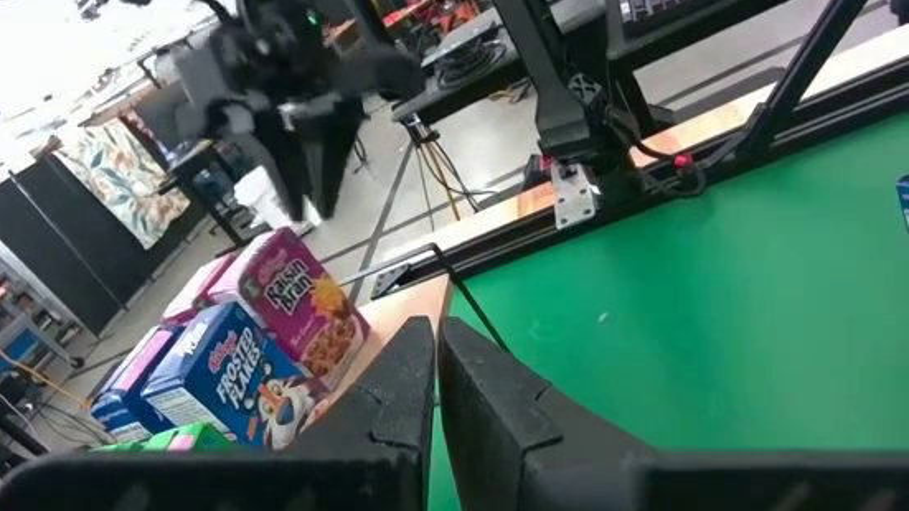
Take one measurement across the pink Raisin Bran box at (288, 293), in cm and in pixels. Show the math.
Actual size ≈ 13.0 cm
Opposite edges: (239, 255), (359, 347)
Size in the image = √((359 − 239)² + (347 − 255)²) = 151 px
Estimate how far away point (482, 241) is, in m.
0.762
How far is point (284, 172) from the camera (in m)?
0.390
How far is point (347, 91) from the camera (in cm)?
33.2
